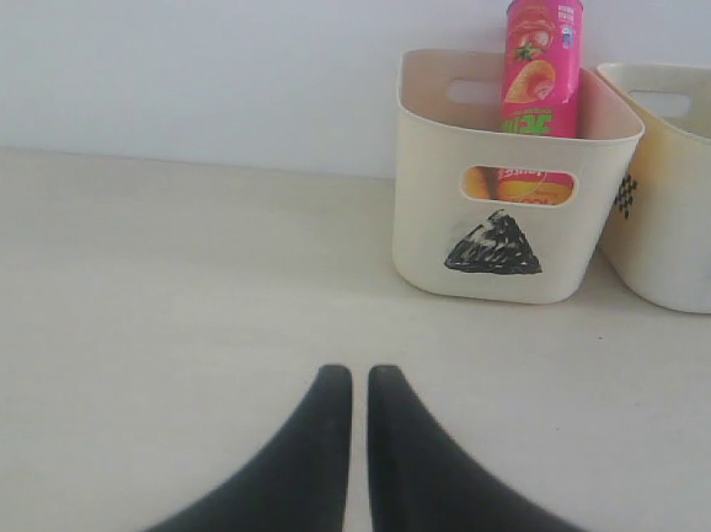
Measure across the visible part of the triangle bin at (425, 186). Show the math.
Physical span ≈ 15.9 cm
Opposite edges: (396, 166), (618, 189)
Apparent span = √((618 - 396)² + (189 - 166)²) = 223 px
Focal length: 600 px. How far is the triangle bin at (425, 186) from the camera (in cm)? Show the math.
Depth = focal length × physical span / apparent span = 600 × 15.9 / 223 = 42.8 cm
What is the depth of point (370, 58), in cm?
61.5
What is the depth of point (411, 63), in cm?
58.6
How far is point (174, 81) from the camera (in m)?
0.64
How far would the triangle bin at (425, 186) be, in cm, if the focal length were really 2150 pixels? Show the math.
Depth = focal length × physical span / apparent span = 2150 × 15.9 / 223 = 153.3 cm
